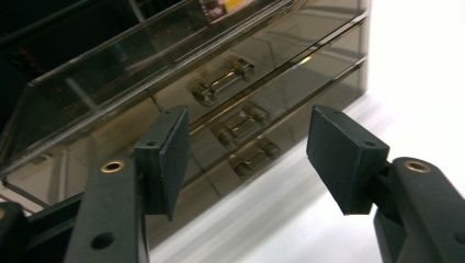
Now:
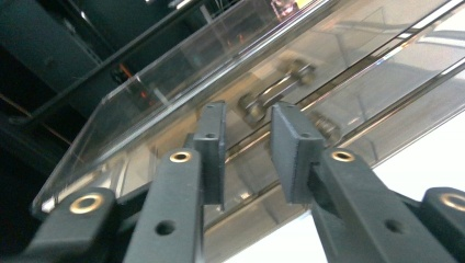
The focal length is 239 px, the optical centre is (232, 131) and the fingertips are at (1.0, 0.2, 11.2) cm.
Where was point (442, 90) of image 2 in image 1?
[334, 91]
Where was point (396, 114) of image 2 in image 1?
[307, 106]
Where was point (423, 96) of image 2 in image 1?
[323, 94]
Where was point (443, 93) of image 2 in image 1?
[335, 93]
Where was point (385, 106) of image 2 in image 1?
[299, 100]
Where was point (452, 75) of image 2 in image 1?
[340, 80]
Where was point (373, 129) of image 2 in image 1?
[292, 117]
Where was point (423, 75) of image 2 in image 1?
[323, 79]
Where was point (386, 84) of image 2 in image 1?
[300, 84]
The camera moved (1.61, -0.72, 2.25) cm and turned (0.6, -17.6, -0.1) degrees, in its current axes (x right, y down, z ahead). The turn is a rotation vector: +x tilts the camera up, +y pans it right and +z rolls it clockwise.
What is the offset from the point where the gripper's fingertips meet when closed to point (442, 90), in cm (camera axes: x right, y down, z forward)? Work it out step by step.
Match in image 1: (334, 91)
Lens distortion: small
With the camera's turn undone = (334, 91) rotated by (-0.6, 17.6, 0.1) degrees = (437, 86)
Parallax in x = 437 - 442 = -5 px, too small to triangulate
Estimated depth ≈ 13.1 cm
Right of the camera = (x - centre x) * depth / focal length = (442 - 232) * 13.1 / 239 = 11.5 cm
Down from the camera = (y - centre y) * depth / focal length = (90 - 131) * 13.1 / 239 = -2.2 cm
From the fingertips = (right, down, depth) - fingertips = (11.5, -2.2, 13.1) - (1.0, 0.2, 11.2) = (10.5, -2.4, 1.9) cm
Would the fingertips close on that exact spot? no
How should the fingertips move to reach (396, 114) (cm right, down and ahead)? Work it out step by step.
Match in image 1: (307, 106)
Lens distortion: small
With the camera's turn undone = (307, 106) rotated by (-0.6, 17.6, 0.1) degrees = (399, 105)
Parallax in y = 105 - 114 = -9 px, too small to triangulate
Estimated depth ≈ 13.1 cm
Right of the camera = (x - centre x) * depth / focal length = (396 - 232) * 13.1 / 239 = 9.0 cm
Down from the camera = (y - centre y) * depth / focal length = (114 - 131) * 13.1 / 239 = -0.9 cm
From the fingertips = (right, down, depth) - fingertips = (9.0, -0.9, 13.1) - (1.0, 0.2, 11.2) = (8.0, -1.1, 1.9) cm
Would the fingertips close on that exact spot? no
